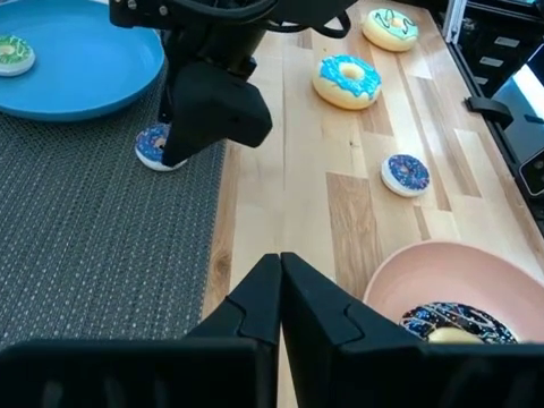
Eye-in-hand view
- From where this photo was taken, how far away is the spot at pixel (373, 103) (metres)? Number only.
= 0.472
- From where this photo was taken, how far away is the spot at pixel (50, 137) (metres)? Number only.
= 0.319
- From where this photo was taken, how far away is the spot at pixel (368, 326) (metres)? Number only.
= 0.064
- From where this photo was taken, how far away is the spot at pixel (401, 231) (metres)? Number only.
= 0.356
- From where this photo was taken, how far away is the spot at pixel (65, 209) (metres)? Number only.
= 0.282
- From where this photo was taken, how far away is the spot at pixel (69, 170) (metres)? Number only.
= 0.304
